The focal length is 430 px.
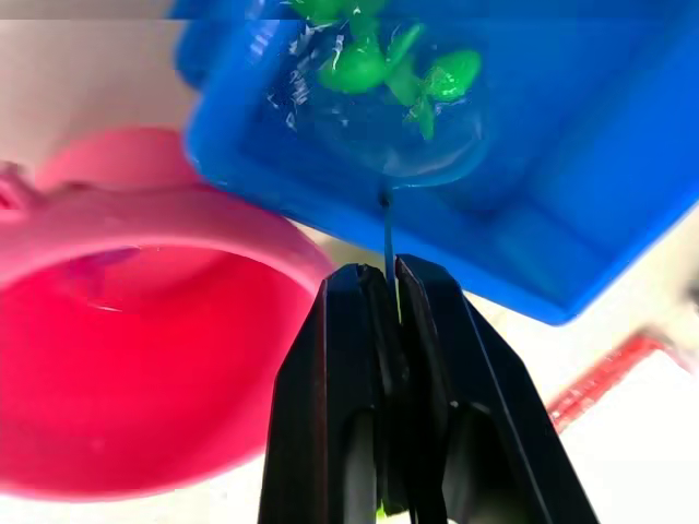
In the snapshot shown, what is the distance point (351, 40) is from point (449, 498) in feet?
0.423

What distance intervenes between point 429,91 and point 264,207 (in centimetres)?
8.2

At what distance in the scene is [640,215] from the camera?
0.196 metres

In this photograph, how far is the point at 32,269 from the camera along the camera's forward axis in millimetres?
87

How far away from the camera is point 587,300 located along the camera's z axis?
0.207 meters

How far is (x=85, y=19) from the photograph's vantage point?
133 millimetres

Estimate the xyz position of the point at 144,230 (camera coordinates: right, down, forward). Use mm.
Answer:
(-43, -6, 89)

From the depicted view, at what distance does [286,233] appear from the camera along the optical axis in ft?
0.353

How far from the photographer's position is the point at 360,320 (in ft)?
0.216

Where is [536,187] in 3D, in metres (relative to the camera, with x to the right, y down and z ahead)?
(0.099, -0.038, 0.224)

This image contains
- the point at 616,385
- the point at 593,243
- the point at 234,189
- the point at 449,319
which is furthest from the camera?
the point at 616,385

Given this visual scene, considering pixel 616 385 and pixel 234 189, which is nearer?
pixel 234 189

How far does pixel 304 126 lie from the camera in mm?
144

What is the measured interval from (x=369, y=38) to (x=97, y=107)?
0.096 m

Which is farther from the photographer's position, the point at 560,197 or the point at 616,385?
the point at 616,385

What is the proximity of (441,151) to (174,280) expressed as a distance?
0.396 feet

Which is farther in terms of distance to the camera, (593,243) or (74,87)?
(593,243)

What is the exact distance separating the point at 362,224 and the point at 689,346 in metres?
0.512

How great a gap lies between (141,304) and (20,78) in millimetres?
89

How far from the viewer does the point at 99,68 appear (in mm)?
141

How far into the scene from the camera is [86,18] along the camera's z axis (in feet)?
0.436

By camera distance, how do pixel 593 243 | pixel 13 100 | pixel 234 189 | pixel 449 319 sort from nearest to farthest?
pixel 449 319 → pixel 234 189 → pixel 13 100 → pixel 593 243

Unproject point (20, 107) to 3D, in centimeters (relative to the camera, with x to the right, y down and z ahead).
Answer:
(-11.0, -5.1, 14.1)
